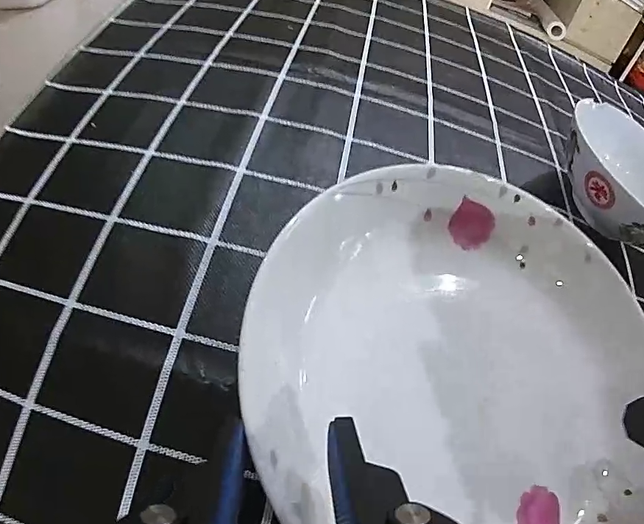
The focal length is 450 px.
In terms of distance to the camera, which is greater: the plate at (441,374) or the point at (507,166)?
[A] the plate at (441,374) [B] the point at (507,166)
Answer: B
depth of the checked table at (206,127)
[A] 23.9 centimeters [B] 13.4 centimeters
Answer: A
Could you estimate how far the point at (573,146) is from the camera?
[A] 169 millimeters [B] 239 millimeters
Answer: B
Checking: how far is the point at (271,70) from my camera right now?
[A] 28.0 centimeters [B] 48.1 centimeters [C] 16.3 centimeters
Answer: A
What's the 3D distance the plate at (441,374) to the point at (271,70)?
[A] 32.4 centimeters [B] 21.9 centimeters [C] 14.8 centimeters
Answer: B
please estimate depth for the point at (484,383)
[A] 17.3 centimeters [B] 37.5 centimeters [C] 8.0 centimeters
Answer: A
